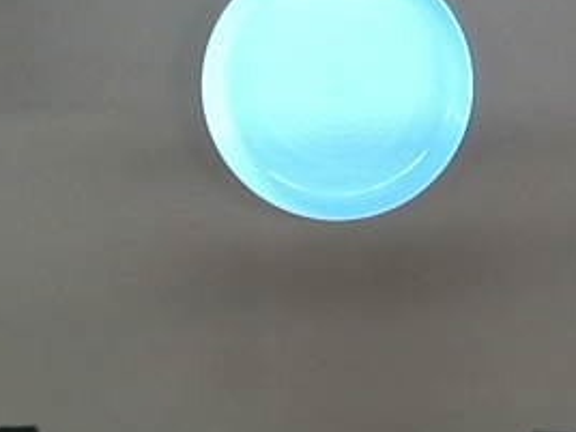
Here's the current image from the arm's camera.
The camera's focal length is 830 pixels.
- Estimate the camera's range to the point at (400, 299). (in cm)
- 61.7 centimeters
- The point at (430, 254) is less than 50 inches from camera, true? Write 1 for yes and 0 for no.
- 1
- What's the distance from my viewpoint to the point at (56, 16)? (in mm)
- 574 millimeters
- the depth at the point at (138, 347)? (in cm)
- 63.5 centimeters
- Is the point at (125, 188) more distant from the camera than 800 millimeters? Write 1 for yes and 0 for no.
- 0
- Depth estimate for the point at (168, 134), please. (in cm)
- 59.3 centimeters
